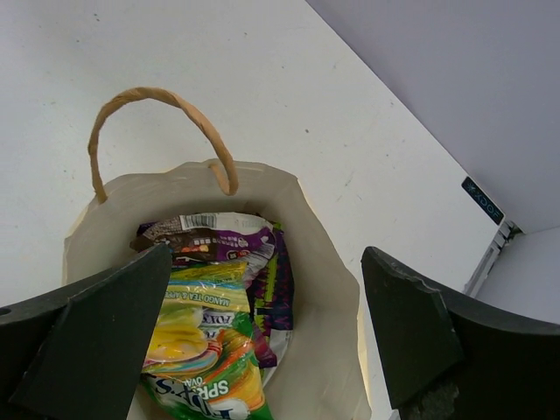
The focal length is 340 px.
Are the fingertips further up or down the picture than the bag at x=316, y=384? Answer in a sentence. In the picture, the fingertips appear further up.
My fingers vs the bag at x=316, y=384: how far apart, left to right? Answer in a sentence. With respect to the gripper tips, the lateral displacement of the bag is 1.4 in to the right.
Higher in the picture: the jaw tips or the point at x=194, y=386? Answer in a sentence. In the picture, the jaw tips appear higher than the point at x=194, y=386.
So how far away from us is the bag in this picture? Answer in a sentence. From the look of it, the bag is 10.7 in from the camera.
